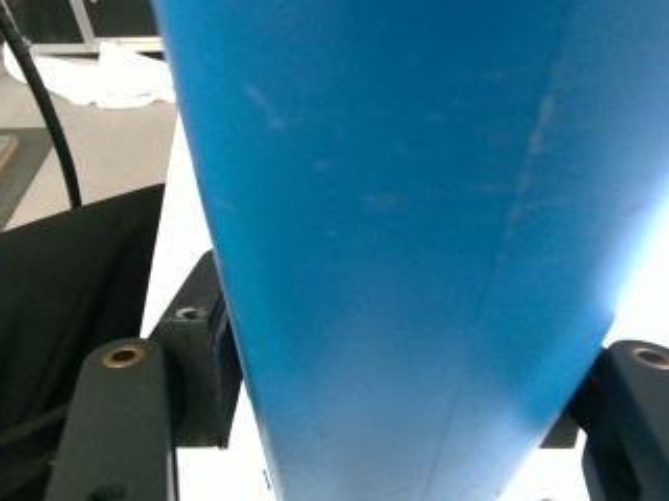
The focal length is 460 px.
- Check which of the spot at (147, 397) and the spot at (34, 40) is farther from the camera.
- the spot at (34, 40)
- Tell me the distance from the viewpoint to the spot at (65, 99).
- 161.0 cm
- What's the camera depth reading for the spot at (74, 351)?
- 33.4 cm
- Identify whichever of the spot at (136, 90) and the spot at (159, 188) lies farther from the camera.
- the spot at (136, 90)
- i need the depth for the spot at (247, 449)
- 18.3 cm
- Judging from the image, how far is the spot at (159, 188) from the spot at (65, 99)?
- 151.5 cm
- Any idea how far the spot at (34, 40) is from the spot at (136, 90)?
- 50.2 cm
